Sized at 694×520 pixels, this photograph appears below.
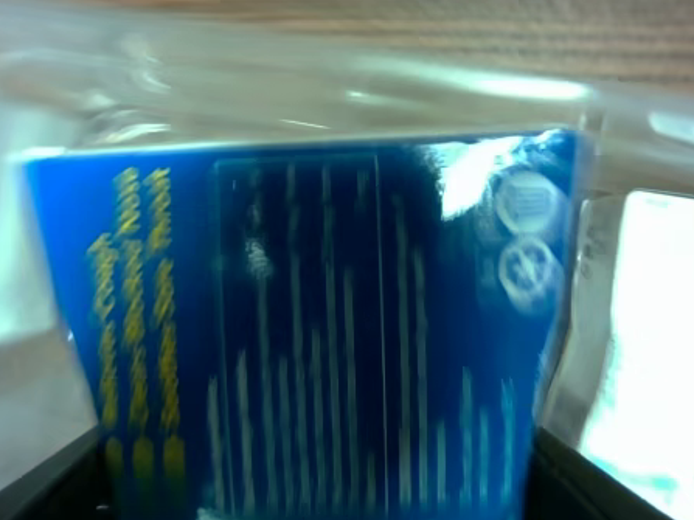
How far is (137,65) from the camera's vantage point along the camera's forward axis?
0.214 m

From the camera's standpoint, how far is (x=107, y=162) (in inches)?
2.71

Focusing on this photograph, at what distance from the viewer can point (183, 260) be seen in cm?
7.1

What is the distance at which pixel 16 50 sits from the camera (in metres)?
0.217

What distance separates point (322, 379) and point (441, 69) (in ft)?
0.549

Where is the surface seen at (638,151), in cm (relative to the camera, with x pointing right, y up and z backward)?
(11.4, 4.3, -20.3)

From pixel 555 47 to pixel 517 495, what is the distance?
18.1 cm

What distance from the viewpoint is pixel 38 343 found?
226 mm

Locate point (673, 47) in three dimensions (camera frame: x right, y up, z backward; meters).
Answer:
(0.125, 0.082, -0.201)

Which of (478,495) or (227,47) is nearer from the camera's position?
(478,495)

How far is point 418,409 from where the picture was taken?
0.077 m

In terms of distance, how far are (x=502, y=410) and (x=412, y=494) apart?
2.0 cm

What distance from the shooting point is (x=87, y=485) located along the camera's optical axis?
7.0 cm

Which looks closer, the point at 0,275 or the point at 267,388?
the point at 267,388

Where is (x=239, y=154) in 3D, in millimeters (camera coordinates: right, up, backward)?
(-15, 15, -70)

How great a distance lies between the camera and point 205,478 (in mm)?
77

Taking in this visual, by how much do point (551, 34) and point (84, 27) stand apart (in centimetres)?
19.8

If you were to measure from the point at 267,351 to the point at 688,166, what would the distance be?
20.0 centimetres

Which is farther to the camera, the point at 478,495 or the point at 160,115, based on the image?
the point at 160,115

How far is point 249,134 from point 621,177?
5.95 inches

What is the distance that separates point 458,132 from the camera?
20.5cm
